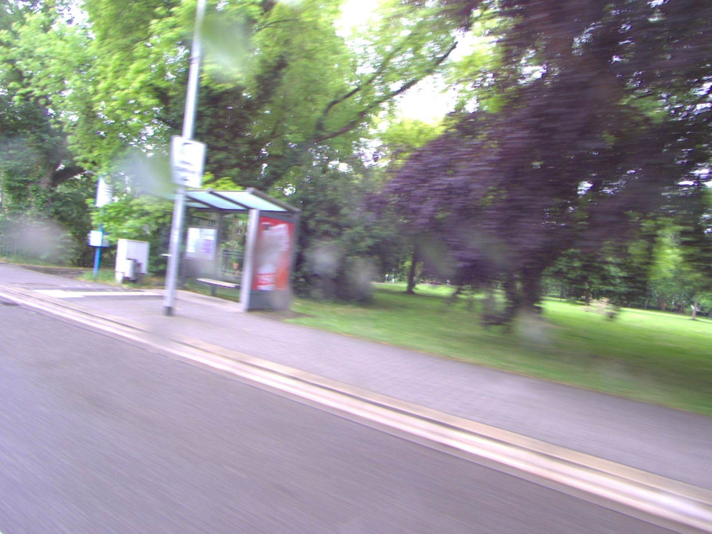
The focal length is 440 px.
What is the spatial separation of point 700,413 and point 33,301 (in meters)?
12.2

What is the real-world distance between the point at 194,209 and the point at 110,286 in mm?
3314

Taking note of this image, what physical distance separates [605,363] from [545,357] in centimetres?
144

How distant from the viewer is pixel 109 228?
47.2ft

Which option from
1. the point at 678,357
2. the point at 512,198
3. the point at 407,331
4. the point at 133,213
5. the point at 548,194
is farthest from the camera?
the point at 133,213

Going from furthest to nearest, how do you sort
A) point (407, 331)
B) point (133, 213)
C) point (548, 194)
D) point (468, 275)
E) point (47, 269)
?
point (47, 269) > point (133, 213) > point (407, 331) > point (468, 275) > point (548, 194)

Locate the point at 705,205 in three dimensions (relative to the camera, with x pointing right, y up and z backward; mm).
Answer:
(6628, 1125, -8013)

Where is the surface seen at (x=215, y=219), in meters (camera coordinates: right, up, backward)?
(-4.56, 1.47, -14.62)

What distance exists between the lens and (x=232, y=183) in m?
14.4

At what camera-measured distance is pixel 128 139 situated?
52.1ft

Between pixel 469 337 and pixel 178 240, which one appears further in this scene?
pixel 178 240

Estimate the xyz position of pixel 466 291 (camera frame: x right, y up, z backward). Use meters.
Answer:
(2.71, -0.57, -10.64)

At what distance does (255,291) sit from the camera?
35.0ft

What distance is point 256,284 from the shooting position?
1067 cm

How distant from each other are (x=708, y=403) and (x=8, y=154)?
92.9 ft

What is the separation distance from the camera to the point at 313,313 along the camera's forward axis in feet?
39.7

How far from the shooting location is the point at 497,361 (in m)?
7.61

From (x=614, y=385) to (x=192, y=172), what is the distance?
8.41m

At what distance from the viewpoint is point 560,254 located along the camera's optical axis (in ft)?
34.3

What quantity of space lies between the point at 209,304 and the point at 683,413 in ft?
33.0

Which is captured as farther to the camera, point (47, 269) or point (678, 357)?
point (47, 269)

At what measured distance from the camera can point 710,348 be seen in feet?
49.5

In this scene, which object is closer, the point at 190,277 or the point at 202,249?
the point at 202,249
